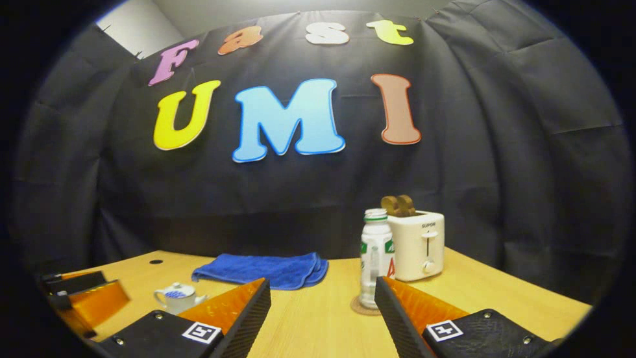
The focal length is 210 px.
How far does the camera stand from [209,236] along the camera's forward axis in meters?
0.63

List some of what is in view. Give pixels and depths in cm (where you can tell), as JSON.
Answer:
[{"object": "wooden table", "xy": [320, 356]}, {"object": "white water bottle", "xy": [376, 258]}, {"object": "round coaster", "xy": [365, 305], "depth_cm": 30.1}, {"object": "teapot", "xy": [177, 296], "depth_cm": 21.4}, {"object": "folded blue towel", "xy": [262, 269], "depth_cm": 46.5}, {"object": "white toaster", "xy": [418, 253], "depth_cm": 37.2}]

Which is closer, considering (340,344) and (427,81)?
(340,344)

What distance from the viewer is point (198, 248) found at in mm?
639

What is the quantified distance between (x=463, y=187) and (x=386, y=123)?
1.235 ft

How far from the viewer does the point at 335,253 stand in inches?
24.30

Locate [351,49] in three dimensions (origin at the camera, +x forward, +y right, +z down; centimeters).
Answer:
(68.2, 13.2, -60.3)

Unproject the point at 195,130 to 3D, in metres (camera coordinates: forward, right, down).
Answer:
(0.646, -0.448, -0.207)

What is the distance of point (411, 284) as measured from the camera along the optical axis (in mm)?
367

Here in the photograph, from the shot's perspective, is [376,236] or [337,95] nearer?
[376,236]

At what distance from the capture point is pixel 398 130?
646 millimetres

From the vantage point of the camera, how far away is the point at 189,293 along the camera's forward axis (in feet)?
0.77

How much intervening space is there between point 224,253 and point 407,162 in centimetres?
72.7

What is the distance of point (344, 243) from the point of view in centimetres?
61.7

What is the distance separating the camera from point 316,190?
0.62 meters

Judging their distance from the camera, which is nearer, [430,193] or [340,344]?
[340,344]

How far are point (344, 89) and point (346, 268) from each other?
0.65 meters

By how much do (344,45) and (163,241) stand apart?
3.847ft
